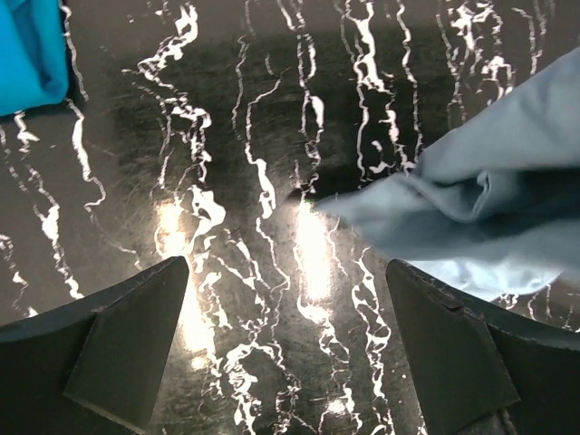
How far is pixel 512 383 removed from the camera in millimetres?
68

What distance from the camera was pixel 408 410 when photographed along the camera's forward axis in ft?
1.258

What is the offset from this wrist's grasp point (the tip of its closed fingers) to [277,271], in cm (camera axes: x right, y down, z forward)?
(-1.1, 2.8, 17.9)

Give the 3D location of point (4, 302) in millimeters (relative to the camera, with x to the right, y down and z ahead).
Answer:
(-236, 67, 288)

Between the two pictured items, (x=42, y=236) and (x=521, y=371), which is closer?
(x=521, y=371)

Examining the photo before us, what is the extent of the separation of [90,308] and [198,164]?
22.5cm

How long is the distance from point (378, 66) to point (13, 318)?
0.380m

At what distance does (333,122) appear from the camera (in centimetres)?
31.6

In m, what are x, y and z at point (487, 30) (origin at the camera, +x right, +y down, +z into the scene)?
(0.184, -0.179, 0.329)

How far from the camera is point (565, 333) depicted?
76mm

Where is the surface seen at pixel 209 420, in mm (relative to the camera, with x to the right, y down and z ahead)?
(-79, 193, 340)

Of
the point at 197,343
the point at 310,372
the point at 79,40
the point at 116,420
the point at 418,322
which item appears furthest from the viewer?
the point at 310,372

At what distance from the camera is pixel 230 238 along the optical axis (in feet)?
1.034

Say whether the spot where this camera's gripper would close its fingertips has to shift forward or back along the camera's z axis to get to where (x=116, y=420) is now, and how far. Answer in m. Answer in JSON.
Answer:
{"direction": "back", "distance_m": 0.058}

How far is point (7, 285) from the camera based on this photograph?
286 mm

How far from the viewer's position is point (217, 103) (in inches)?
11.60

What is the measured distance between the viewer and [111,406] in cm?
8.9

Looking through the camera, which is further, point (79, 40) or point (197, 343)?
point (197, 343)

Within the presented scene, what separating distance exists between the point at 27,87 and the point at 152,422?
11.77 inches

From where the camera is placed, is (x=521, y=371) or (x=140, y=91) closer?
(x=521, y=371)

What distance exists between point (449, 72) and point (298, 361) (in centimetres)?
31.2

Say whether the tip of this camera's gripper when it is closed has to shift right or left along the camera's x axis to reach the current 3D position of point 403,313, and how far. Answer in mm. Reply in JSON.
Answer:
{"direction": "right", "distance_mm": 44}

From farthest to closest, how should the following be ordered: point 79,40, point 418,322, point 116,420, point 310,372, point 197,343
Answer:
1. point 310,372
2. point 197,343
3. point 79,40
4. point 418,322
5. point 116,420

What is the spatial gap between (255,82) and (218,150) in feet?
0.213

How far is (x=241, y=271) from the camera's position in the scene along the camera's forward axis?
12.67 inches

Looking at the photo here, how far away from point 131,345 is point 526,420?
9.6 centimetres

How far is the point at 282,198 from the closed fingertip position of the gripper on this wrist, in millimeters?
174
